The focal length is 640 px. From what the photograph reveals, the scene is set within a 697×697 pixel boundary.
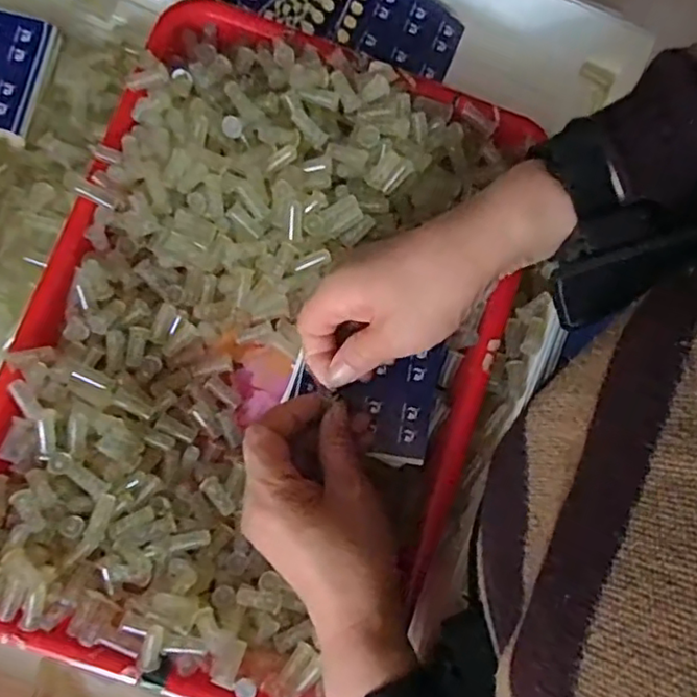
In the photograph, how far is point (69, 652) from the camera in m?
0.35

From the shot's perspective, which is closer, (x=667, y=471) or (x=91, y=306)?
(x=667, y=471)

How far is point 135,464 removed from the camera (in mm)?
376

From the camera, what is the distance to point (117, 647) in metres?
0.35

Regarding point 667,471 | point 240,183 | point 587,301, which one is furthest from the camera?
point 240,183

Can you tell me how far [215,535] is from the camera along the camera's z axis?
37.6cm

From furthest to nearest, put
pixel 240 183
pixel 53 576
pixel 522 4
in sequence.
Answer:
pixel 522 4
pixel 240 183
pixel 53 576

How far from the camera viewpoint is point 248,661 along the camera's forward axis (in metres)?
0.36

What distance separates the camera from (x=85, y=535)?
36.0 centimetres

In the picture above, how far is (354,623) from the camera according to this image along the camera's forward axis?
0.30 m

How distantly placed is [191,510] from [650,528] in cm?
26.6

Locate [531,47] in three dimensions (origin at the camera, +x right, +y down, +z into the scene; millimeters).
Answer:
(135, -221, 468)

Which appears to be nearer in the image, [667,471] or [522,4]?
[667,471]

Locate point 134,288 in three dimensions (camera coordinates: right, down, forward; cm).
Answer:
(-12.9, -3.6, 40.1)

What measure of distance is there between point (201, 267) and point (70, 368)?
0.312 feet

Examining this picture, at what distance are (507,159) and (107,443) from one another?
0.974 feet

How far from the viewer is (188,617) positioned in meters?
0.35

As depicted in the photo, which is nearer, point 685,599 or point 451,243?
point 685,599

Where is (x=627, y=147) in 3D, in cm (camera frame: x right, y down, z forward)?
(12.8, -9.2, 28.7)

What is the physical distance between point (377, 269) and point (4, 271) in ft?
0.83

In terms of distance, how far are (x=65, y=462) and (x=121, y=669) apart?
0.12 metres

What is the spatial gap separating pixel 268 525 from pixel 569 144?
0.23 m

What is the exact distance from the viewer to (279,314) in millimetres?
411
